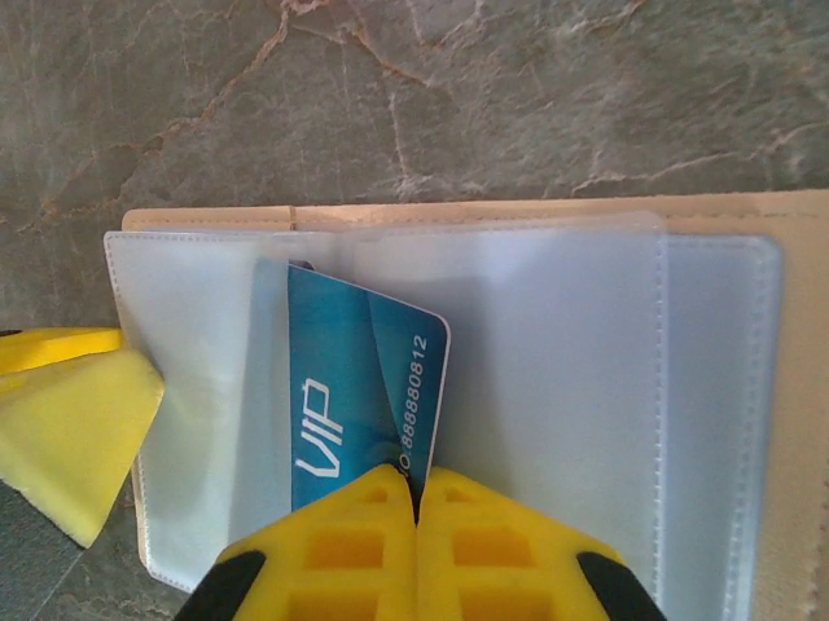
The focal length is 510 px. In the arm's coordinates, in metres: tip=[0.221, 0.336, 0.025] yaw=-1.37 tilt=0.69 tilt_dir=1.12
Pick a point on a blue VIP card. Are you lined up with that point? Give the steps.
Blue VIP card: pixel (350, 388)
Going straight down, the gripper lands at: (445, 480)
Error right in the picture ≈ -0.013 m
Error up in the picture ≈ 0.020 m
Picture right, in the arm's axes = (cos(yaw), sin(yaw)) = (cos(-1.37), sin(-1.37)) = (0.199, -0.980)
Picture up, in the arm's axes = (-sin(yaw), cos(yaw)) = (0.980, 0.199)
Move = error right × picture right + error up × picture up = -0.013 × (0.199, -0.980) + 0.020 × (0.980, 0.199) = (0.017, 0.017) m
Target = tip + move = (0.221, 0.336) + (0.017, 0.017) = (0.238, 0.353) m
Distance to move = √(0.017² + 0.017²) = 0.024 m
Lined up (within 0.02 m)? 0.024 ≥ 0.02, so no
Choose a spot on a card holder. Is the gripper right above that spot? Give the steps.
Card holder: pixel (726, 214)
Going straight down, the gripper lands at: (445, 480)
Error right in the picture ≈ 0.047 m
Error up in the picture ≈ 0.050 m
Picture right, in the arm's axes = (cos(yaw), sin(yaw)) = (cos(-1.37), sin(-1.37)) = (0.199, -0.980)
Picture up, in the arm's axes = (-sin(yaw), cos(yaw)) = (0.980, 0.199)
Move = error right × picture right + error up × picture up = 0.047 × (0.199, -0.980) + 0.050 × (0.980, 0.199) = (0.058, -0.036) m
Target = tip + move = (0.221, 0.336) + (0.058, -0.036) = (0.279, 0.300) m
Distance to move = √(0.058² + (-0.036)²) = 0.068 m
Lined up (within 0.02 m)? 0.068 ≥ 0.02, so no
